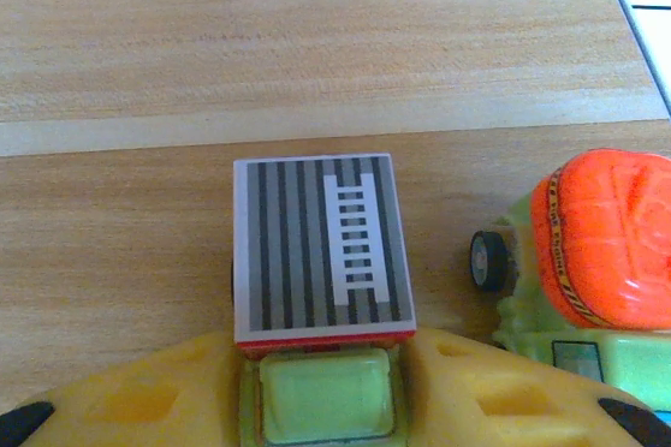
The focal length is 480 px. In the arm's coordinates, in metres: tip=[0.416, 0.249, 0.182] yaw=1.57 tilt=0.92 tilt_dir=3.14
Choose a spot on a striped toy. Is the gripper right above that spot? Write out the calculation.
Striped toy: at (322, 250)
Spot straight below the gripper: (320, 350)
Gap right in the picture ≈ 0.000 m
Gap up in the picture ≈ 0.010 m
Picture right, in the arm's axes = (cos(yaw), sin(yaw)) = (cos(1.57), sin(1.57)) = (0.001, 1.000)
Picture up, in the arm's axes = (-sin(yaw), cos(yaw)) = (-1.000, 0.001)
Move = gap right × picture right + gap up × picture up = 0.000 × (0.001, 1.000) + 0.010 × (-1.000, 0.001) = (-0.010, 0.000) m
Target = tip + move = (0.416, 0.249) + (-0.010, 0.000) = (0.406, 0.249) m
Length of the move = √((-0.010)² + 0.000²) = 0.010 m
Lined up (within 0.02 m)? 0.010 < 0.02, so yes
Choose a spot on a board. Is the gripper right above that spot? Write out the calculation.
Board: at (227, 27)
Spot straight below the gripper: (320, 350)
Gap right in the picture ≈ -0.025 m
Gap up in the picture ≈ 0.088 m
Picture right, in the arm's axes = (cos(yaw), sin(yaw)) = (cos(1.57), sin(1.57)) = (0.001, 1.000)
Picture up, in the arm's axes = (-sin(yaw), cos(yaw)) = (-1.000, 0.001)
Move = gap right × picture right + gap up × picture up = -0.025 × (0.001, 1.000) + 0.088 × (-1.000, 0.001) = (-0.088, -0.025) m
Target = tip + move = (0.416, 0.249) + (-0.088, -0.025) = (0.328, 0.224) m
Length of the move = √((-0.088)² + (-0.025)²) = 0.091 m
Lined up (within 0.02 m)? 0.091 ≥ 0.02, so no
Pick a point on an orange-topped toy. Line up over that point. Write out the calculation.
Orange-topped toy: at (617, 237)
Spot straight below the gripper: (320, 350)
Gap right in the picture ≈ 0.046 m
Gap up in the picture ≈ 0.013 m
Picture right, in the arm's axes = (cos(yaw), sin(yaw)) = (cos(1.57), sin(1.57)) = (0.001, 1.000)
Picture up, in the arm's axes = (-sin(yaw), cos(yaw)) = (-1.000, 0.001)
Move = gap right × picture right + gap up × picture up = 0.046 × (0.001, 1.000) + 0.013 × (-1.000, 0.001) = (-0.013, 0.046) m
Target = tip + move = (0.416, 0.249) + (-0.013, 0.046) = (0.403, 0.295) m
Length of the move = √((-0.013)² + 0.046²) = 0.048 m
Lined up already (within 0.02 m)? 0.048 ≥ 0.02, so no
